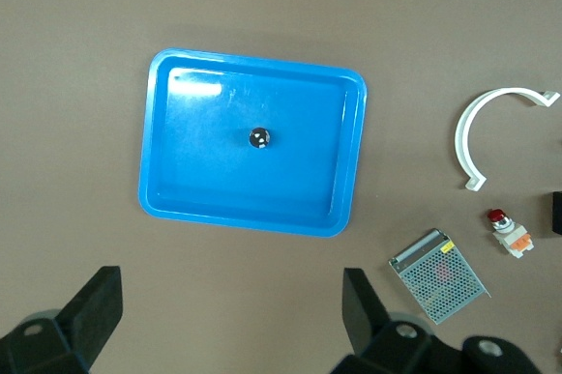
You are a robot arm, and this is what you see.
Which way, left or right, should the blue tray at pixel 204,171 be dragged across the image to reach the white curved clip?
right
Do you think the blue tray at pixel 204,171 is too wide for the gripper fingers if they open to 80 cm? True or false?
false
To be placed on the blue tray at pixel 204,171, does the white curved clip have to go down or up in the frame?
down
